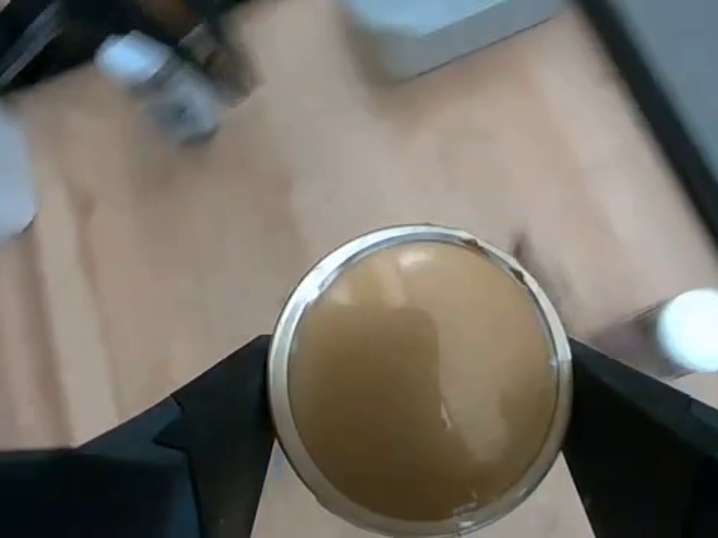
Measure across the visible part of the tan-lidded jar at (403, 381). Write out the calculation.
True size ≈ 5.6 cm
Edge pixels: (269, 381), (572, 381)
Size in the image = 572 − 269 = 303 px
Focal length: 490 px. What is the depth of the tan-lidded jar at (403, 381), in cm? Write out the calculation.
Distance = focal length × true size / size in the image = 490 × 5.6 / 303 = 9.1 cm
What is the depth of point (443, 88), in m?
0.431
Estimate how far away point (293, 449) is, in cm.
8.5
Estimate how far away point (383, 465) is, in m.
0.085
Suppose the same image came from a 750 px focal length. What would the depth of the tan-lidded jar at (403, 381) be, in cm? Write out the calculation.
Distance = focal length × true size / size in the image = 750 × 5.6 / 303 = 13.9 cm
